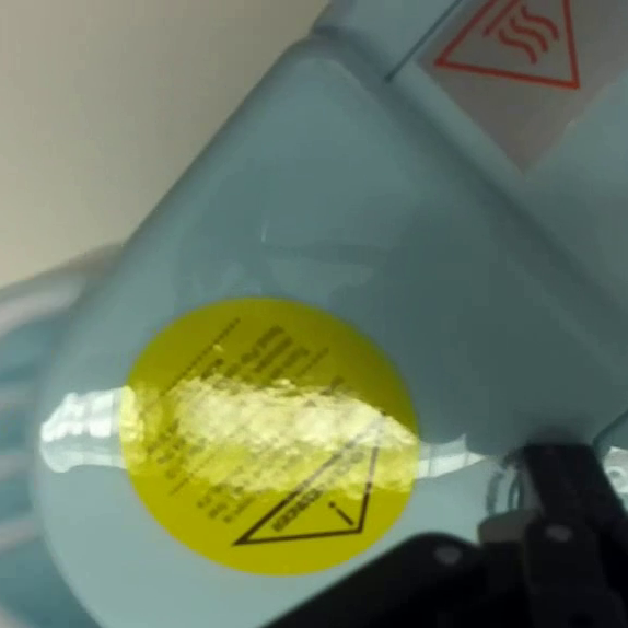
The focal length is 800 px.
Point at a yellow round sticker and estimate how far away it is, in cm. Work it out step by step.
Position in the image: (270, 438)
Opposite edges: (139, 359), (400, 515)
Size in the image = sqrt((400 - 139)^2 + (515 - 359)^2) = 304 px
Actual size: about 6.5 cm
Depth = focal length * actual size / size in the image = 800 * 6.5 / 304 = 17.1 cm
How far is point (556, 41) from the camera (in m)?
0.15
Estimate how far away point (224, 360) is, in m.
0.17
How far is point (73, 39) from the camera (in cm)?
33.5
